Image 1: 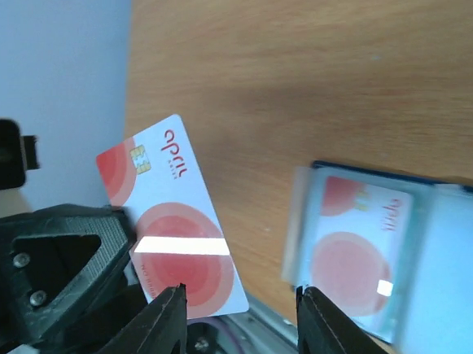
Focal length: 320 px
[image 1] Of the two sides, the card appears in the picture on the left.
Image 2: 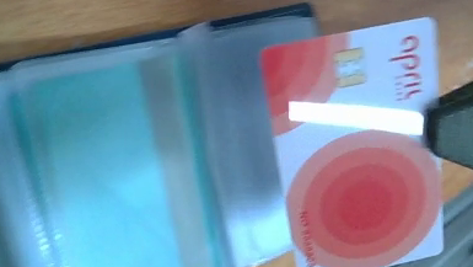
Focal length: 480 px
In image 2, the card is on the right.
